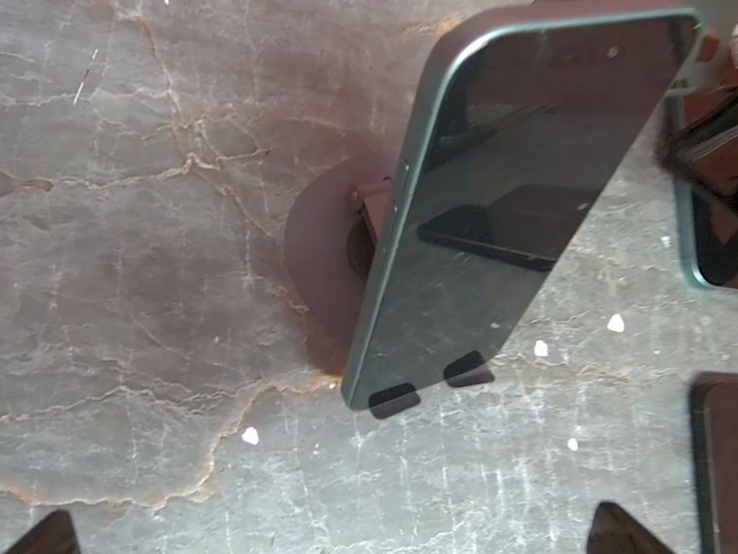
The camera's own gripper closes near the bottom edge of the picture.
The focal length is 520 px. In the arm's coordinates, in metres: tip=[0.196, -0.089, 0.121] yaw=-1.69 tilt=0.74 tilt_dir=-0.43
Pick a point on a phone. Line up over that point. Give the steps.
Phone: at (519, 200)
Where the gripper would land: (247, 451)
Offset right in the picture ~ 0.056 m
Offset up in the picture ~ 0.069 m
Picture right, in the arm's axes = (cos(yaw), sin(yaw)) = (cos(-1.69), sin(-1.69)) = (-0.119, -0.993)
Picture up, in the arm's axes = (-sin(yaw), cos(yaw)) = (0.993, -0.119)
Move = offset right * picture right + offset up * picture up = 0.056 * (-0.119, -0.993) + 0.069 * (0.993, -0.119) = (0.062, -0.064) m
Target = tip + move = (0.196, -0.089) + (0.062, -0.064) = (0.258, -0.153) m
Length of the move = sqrt(0.062**2 + (-0.064)**2) = 0.089 m
Lined up to begin with (within 0.02 m)? 0.089 >= 0.02, so no
